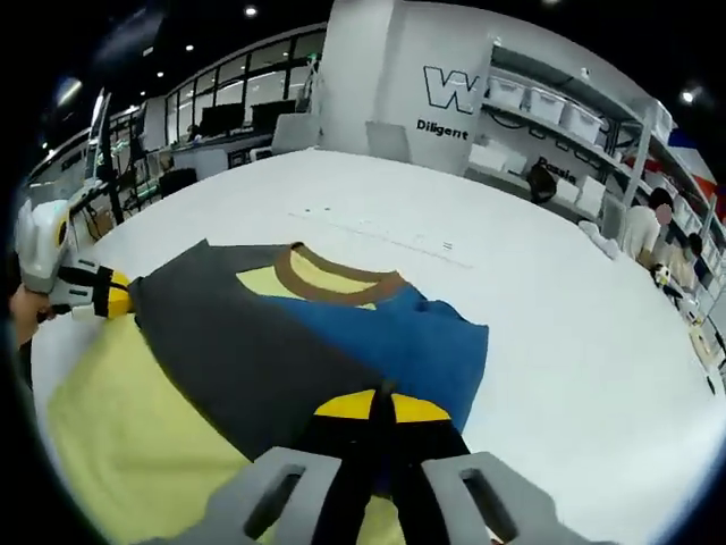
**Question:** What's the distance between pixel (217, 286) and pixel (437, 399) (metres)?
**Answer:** roughly 0.214 m

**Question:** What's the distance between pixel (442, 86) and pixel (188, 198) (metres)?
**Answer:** roughly 2.428 m

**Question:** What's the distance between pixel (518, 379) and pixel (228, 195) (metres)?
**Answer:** roughly 0.573 m

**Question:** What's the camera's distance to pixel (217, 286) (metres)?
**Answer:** roughly 0.197 m

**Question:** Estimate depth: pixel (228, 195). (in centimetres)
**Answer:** roughly 41.8 cm

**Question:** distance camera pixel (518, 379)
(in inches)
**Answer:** roughly 6.5 in

